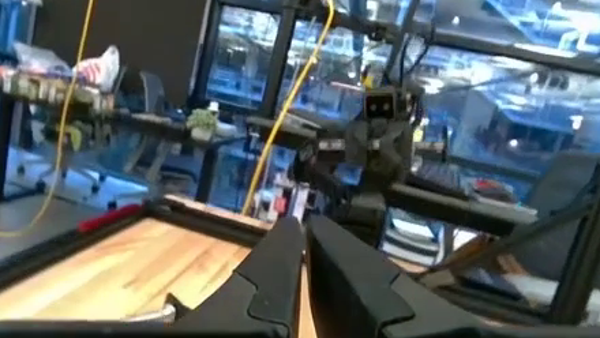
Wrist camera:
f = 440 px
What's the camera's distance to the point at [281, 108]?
132.4 centimeters.
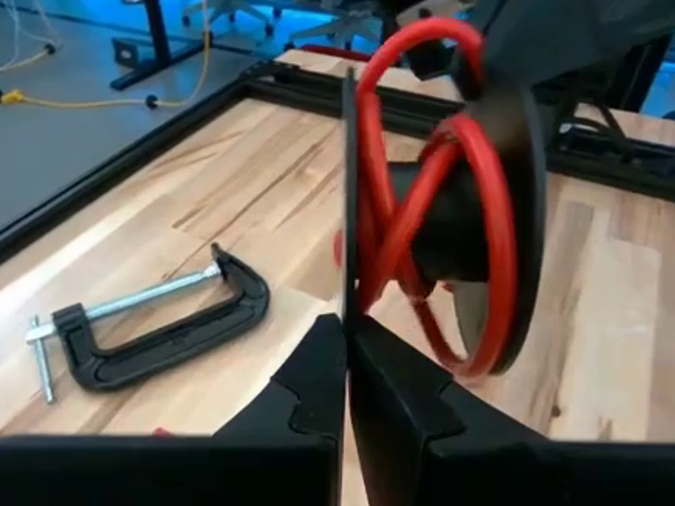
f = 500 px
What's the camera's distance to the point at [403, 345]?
8.8 centimeters.
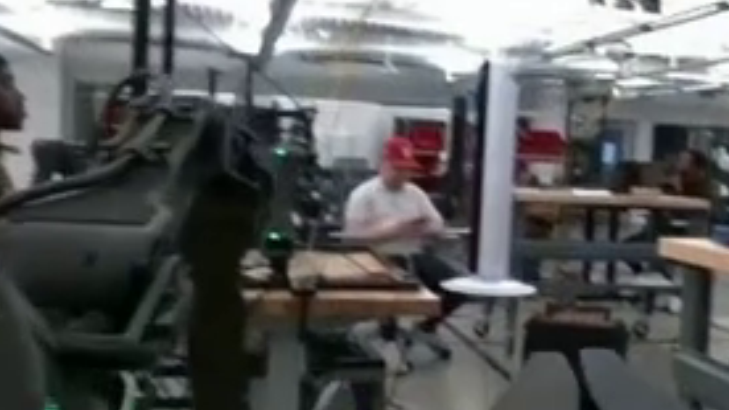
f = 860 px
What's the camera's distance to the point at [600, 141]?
541.0 centimeters.
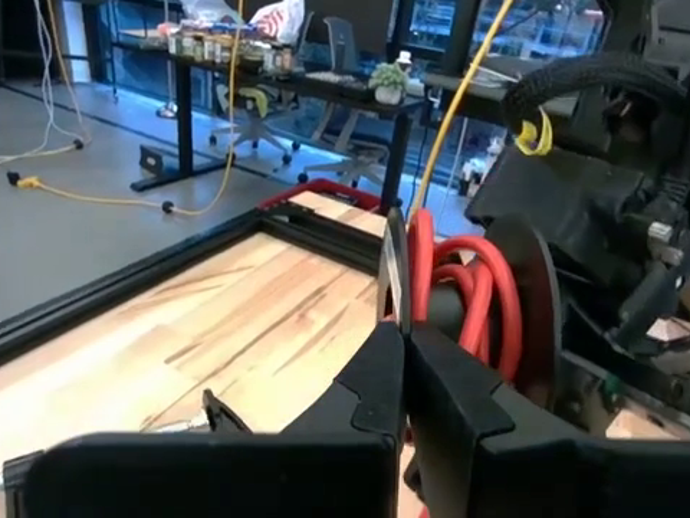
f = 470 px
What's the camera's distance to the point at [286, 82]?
203.0 centimeters.
